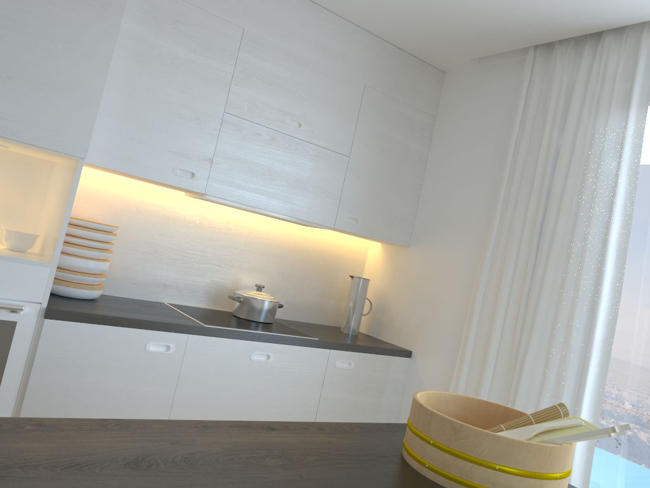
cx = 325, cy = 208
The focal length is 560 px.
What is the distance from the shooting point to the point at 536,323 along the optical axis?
257 centimetres

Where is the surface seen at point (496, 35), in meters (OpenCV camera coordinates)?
(0.90, -0.91, 2.95)

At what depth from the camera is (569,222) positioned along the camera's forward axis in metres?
2.60

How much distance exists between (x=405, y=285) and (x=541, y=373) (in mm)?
1096

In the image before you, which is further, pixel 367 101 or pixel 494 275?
pixel 367 101

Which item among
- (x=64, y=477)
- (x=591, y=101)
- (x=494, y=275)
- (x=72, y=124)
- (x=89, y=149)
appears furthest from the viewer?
(x=494, y=275)

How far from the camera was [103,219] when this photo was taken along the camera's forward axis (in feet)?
9.33

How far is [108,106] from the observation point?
96.8 inches

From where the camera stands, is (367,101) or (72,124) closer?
(72,124)

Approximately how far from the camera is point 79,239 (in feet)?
8.29

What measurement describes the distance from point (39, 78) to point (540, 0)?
2134 millimetres

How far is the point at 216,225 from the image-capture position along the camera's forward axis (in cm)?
320

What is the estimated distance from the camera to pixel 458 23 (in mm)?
2912

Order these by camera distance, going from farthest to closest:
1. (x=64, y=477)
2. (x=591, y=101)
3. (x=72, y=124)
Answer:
(x=591, y=101), (x=72, y=124), (x=64, y=477)

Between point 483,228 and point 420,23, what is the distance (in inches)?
45.7

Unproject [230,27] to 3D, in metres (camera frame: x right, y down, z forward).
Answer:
(-0.47, -0.89, 2.77)

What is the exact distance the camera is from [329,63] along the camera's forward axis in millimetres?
3114

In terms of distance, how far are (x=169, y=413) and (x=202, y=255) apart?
931 mm

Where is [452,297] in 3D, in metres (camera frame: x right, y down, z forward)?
(0.72, 0.50, 3.15)

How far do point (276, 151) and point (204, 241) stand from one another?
678mm

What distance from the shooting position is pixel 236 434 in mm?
1232

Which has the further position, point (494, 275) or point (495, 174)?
point (495, 174)

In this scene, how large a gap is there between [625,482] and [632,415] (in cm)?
27
